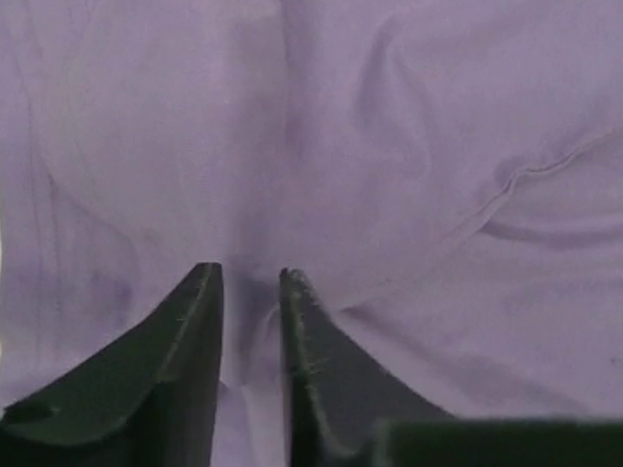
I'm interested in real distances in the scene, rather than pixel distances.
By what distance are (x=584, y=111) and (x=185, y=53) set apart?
13.3 cm

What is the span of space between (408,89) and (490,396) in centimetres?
11.1

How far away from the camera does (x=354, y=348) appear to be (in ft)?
0.32

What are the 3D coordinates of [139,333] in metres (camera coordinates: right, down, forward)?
(-0.026, 0.015, 0.103)

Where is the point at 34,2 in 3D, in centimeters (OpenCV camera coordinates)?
(-9.2, -7.7, 21.1)

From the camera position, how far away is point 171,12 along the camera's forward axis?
0.627 feet

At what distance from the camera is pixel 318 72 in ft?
0.71

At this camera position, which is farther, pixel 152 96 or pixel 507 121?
pixel 507 121

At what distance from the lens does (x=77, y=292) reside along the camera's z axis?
0.23m

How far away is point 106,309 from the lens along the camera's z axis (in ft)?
0.76

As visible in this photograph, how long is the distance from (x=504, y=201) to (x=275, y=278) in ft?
0.27

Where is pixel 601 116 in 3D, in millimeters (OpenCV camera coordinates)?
(97, -39, 223)

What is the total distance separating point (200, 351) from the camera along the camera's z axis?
9.8 cm

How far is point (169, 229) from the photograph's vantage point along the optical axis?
20.7 cm

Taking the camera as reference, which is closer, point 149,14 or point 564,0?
point 149,14

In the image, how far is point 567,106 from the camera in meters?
0.22

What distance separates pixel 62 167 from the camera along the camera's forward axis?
0.21 metres

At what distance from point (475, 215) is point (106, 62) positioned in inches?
5.14

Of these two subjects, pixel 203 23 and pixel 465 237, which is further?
pixel 465 237

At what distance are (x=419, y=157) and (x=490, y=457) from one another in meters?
0.19

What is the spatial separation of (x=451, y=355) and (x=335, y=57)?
0.11m
